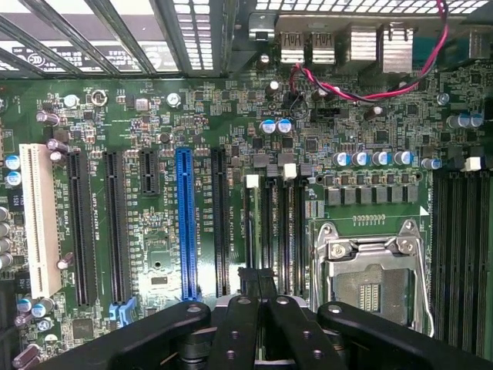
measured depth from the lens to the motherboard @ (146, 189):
6.8 inches
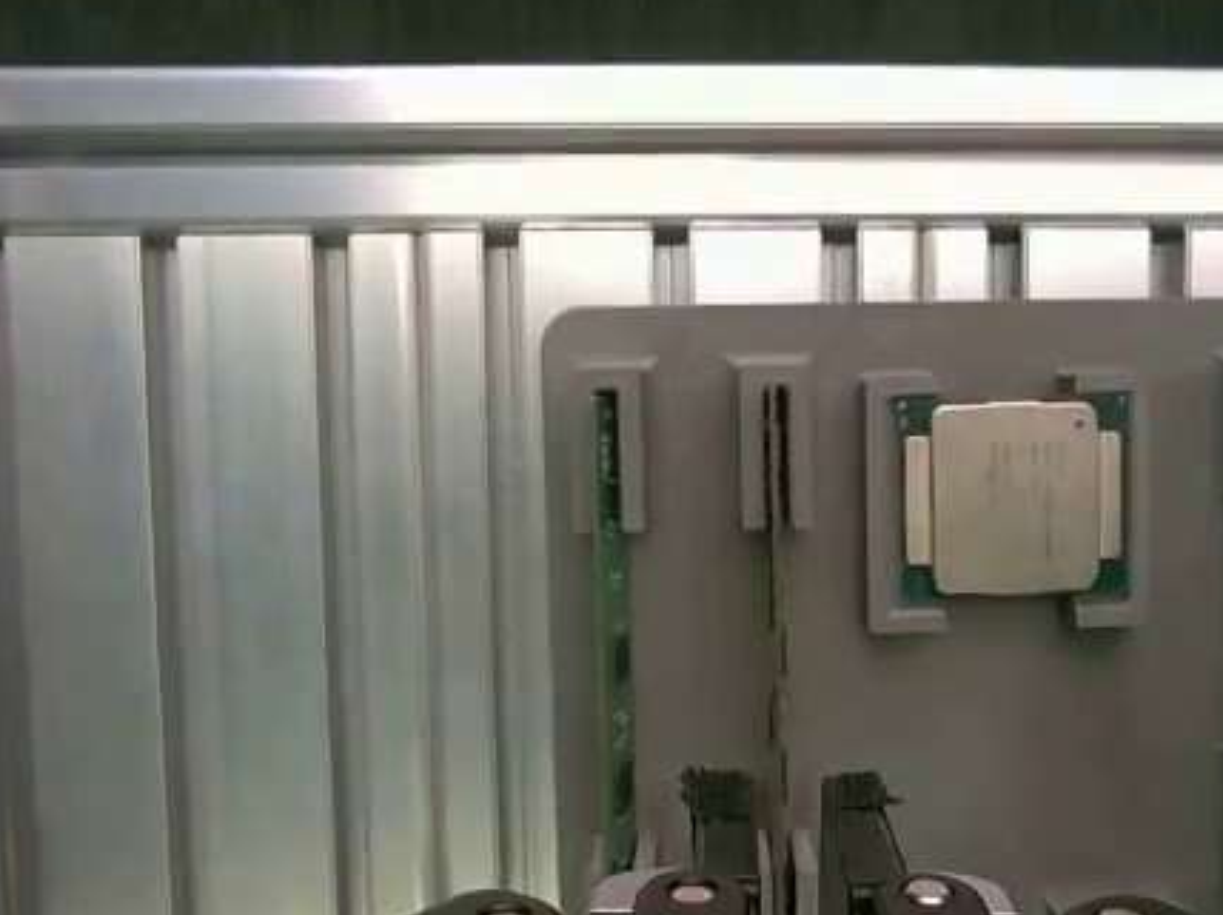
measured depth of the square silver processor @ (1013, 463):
9.8 inches
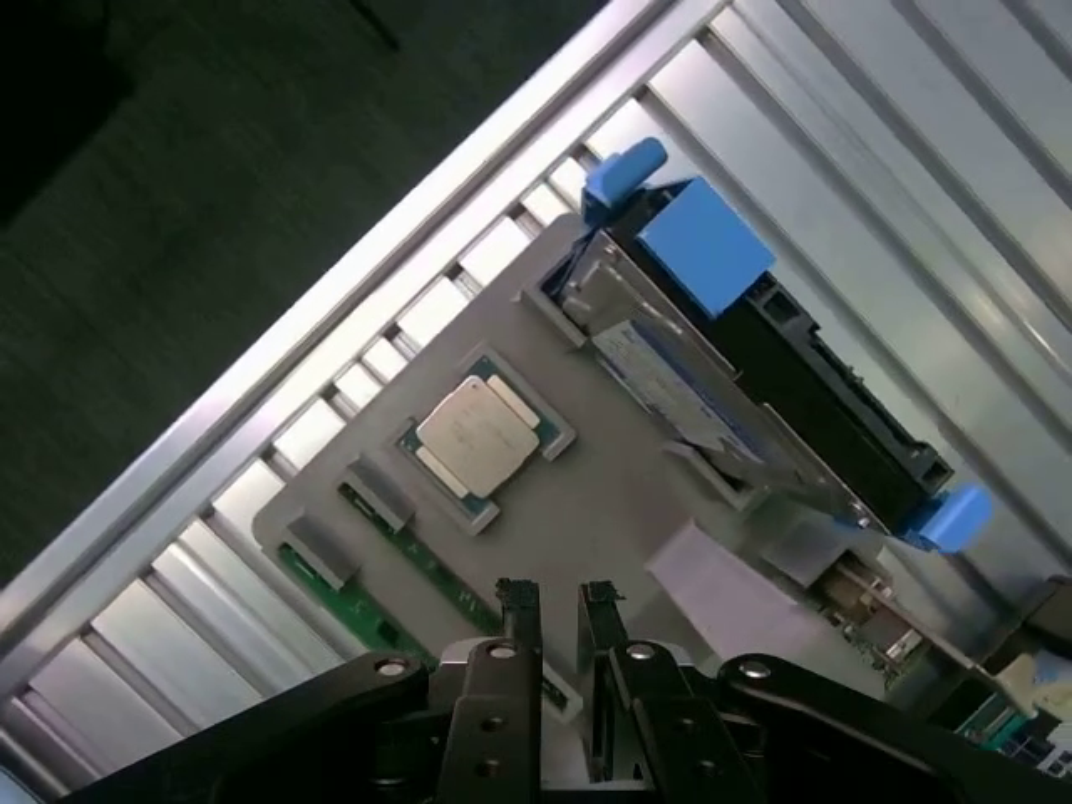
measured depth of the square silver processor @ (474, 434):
11.2 inches
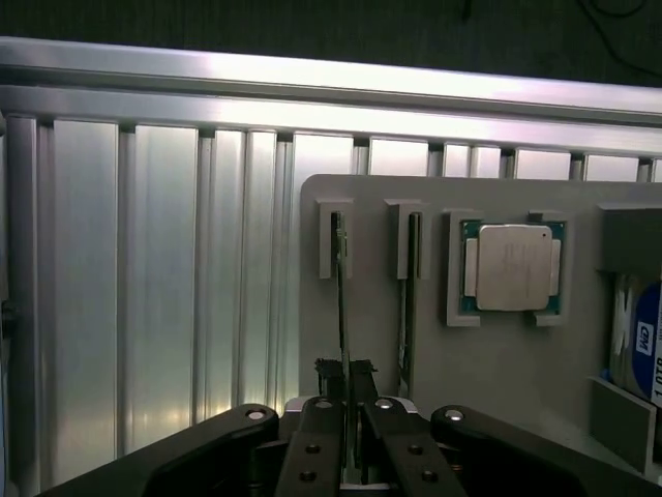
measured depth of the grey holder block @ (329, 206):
7.5 inches
